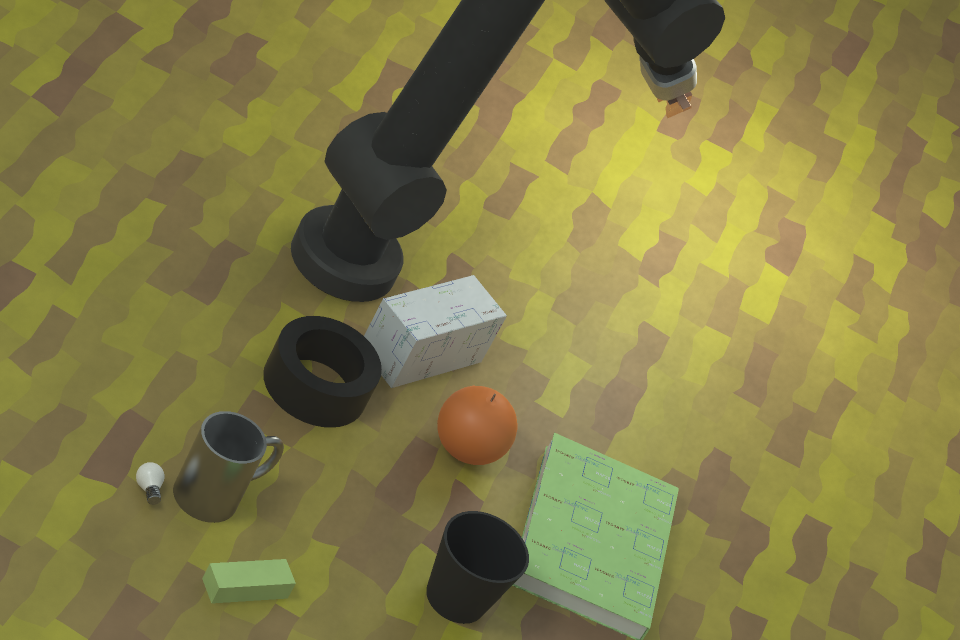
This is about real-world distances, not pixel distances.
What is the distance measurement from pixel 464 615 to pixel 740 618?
0.339m

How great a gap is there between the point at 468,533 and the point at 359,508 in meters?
0.123

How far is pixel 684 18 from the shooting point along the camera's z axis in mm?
2894

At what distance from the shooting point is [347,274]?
2.943 m

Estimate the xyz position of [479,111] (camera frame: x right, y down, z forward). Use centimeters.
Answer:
(-0.1, -25.5, 330.5)

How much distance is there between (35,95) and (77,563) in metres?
0.667

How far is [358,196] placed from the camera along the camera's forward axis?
2886 millimetres

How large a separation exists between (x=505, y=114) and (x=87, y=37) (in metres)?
0.531

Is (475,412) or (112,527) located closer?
(112,527)

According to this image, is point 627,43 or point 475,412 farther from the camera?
point 627,43

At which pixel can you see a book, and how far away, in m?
(597, 537), 2.822 m

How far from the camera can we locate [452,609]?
105.37 inches

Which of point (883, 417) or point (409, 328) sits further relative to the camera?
point (883, 417)

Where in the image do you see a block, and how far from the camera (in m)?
(248,581), 2.592 m

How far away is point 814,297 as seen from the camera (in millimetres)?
3302

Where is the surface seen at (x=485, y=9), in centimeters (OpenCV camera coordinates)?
(0.6, -31.7, 276.4)

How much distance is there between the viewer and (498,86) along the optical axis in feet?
11.013

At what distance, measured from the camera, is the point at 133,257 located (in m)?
2.884

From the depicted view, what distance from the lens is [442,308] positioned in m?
2.899
